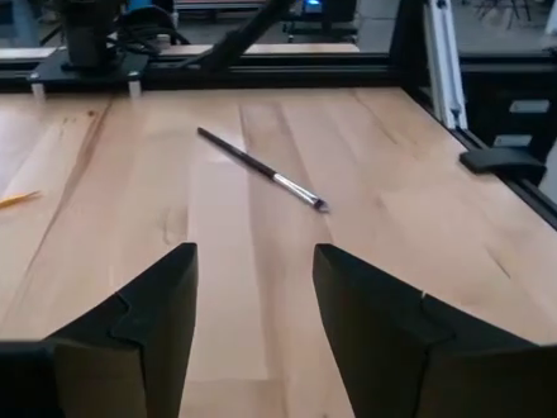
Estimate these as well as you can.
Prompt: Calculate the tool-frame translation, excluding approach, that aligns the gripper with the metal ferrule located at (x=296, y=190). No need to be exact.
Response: 4 cm to the right, 5 cm down

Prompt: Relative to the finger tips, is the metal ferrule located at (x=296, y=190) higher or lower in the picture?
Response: higher

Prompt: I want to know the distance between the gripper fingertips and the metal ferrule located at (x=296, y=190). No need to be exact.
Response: 20 cm

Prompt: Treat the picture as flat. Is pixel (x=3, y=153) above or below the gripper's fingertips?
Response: above

